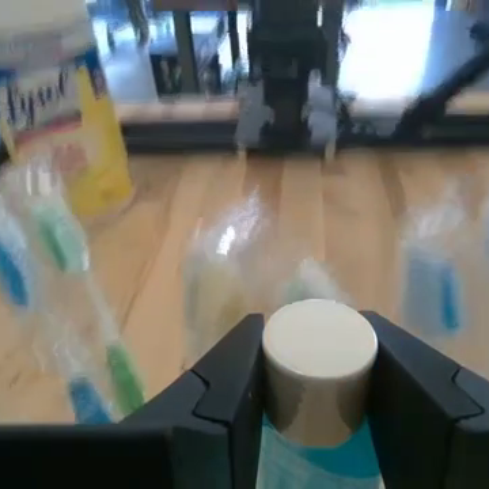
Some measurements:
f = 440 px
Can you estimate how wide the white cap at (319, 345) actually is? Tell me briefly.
The estimated width of the white cap at (319, 345) is 1.9 cm.

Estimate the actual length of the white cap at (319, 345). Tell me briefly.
The overall length of the white cap at (319, 345) works out to 2.9 cm.

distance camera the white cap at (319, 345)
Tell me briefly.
The camera sees the white cap at (319, 345) at a depth of 8.5 cm.

